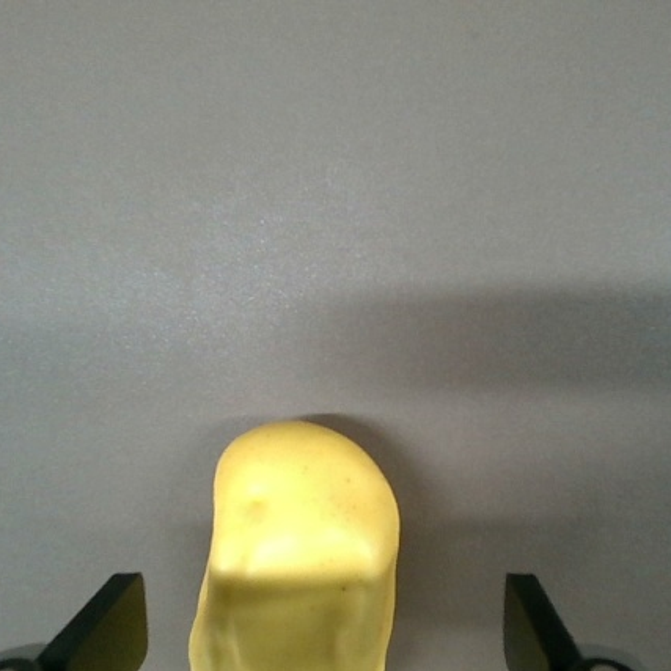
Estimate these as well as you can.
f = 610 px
Query: left/right distance from the fingertips to the yellow potato near (291, 627)
Report lengths in cm.
Result: left by 0.8
Query: The yellow potato near (291, 627) — depth (cm)? Digits only.
Result: 14.9
